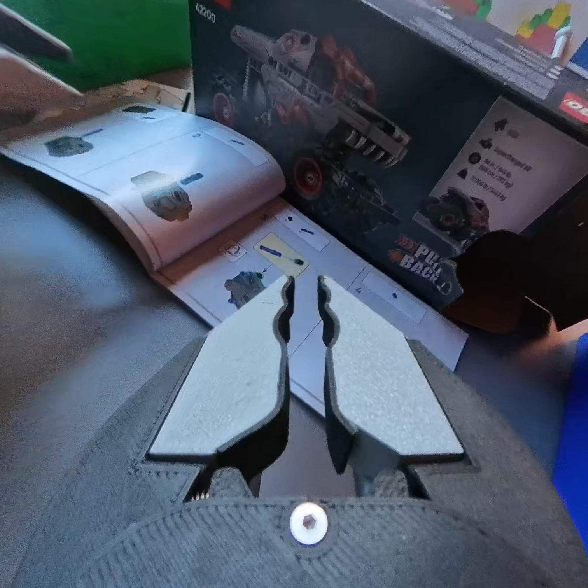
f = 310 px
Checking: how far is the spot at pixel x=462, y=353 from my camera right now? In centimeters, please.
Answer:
Close to 22.7 centimeters.
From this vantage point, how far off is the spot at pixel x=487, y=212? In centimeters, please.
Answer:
Somewhere near 17.7 centimeters.
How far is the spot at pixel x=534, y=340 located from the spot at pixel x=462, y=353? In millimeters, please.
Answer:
Approximately 78 millimeters.
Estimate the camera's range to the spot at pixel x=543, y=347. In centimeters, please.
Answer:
Its depth is about 24.7 centimeters.
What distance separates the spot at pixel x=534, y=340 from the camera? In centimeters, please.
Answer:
25.0 centimeters or so.
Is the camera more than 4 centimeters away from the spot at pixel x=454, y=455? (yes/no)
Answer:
yes
